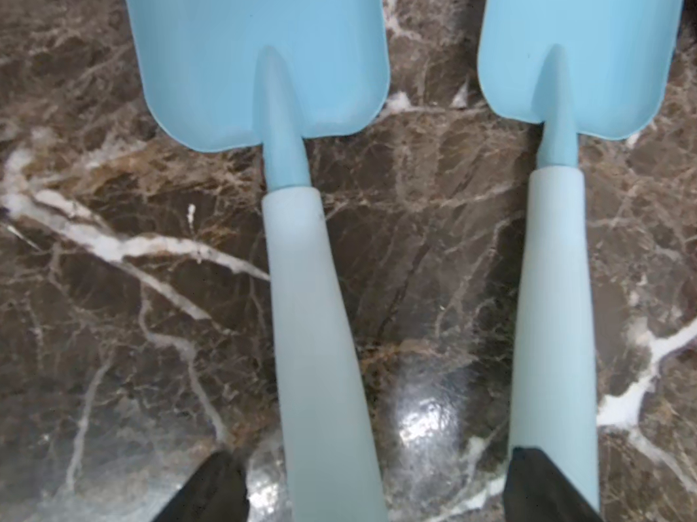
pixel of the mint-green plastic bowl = Not in the image
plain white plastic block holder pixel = No plain white plastic block holder visible
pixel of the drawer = No drawer in view
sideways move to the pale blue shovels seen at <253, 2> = Left 3.7 cm
